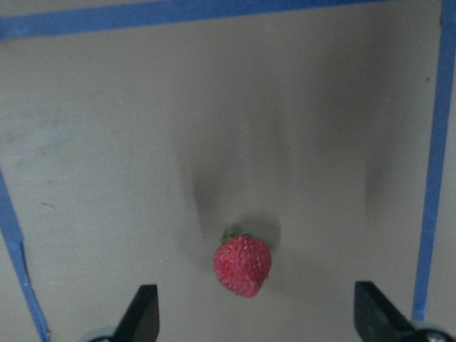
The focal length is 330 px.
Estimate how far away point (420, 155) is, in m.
0.192
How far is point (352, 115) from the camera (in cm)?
17.9
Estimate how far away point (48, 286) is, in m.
0.186
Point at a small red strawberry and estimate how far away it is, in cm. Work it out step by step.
Position in the image: (243, 260)
Opposite edges: (227, 289), (255, 238)
Size in the image = sqrt((255 - 227)^2 + (289 - 238)^2) = 58 px
Actual size ≈ 3.0 cm
Distance = focal length * actual size / size in the image = 330 * 3.0 / 58 = 17.1 cm
